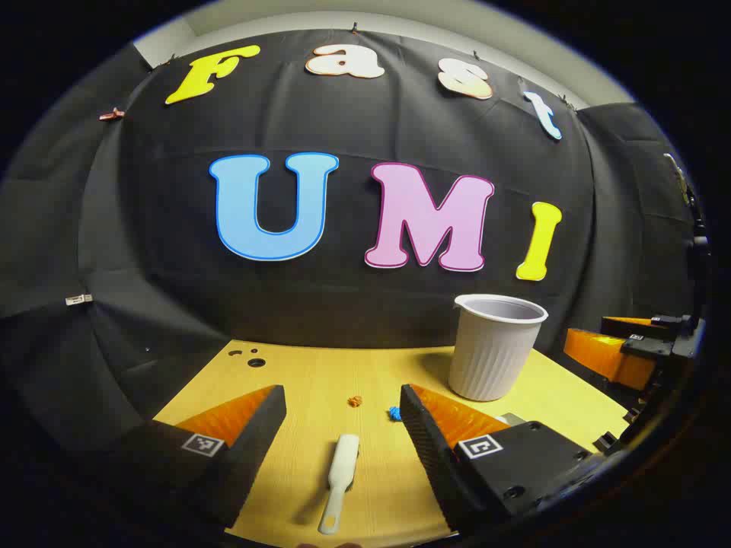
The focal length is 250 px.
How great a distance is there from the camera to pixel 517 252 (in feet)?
2.095

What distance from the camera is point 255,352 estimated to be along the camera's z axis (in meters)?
0.640

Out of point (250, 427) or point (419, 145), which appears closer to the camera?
point (250, 427)

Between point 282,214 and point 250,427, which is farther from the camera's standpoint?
point 282,214

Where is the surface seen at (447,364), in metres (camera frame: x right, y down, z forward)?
(0.250, 0.303, 0.651)

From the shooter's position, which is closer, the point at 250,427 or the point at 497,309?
the point at 250,427

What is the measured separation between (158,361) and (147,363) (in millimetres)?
41

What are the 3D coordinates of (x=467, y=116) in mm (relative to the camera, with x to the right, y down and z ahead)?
(316, -519, 522)

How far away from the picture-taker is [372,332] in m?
0.697

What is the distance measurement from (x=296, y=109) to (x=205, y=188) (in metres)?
0.344

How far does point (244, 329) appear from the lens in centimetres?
64.1

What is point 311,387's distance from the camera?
513 mm

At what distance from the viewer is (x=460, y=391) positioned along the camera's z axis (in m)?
0.477

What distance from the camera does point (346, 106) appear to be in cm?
50.8

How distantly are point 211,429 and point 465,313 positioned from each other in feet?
1.618

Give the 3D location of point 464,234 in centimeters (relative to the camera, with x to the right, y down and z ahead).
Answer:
(27.1, -12.2, 61.6)

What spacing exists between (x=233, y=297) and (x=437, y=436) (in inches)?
26.21

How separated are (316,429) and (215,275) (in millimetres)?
512

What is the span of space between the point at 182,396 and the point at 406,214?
740 mm

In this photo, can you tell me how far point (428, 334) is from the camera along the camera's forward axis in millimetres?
712

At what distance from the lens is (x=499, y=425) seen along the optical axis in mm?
78
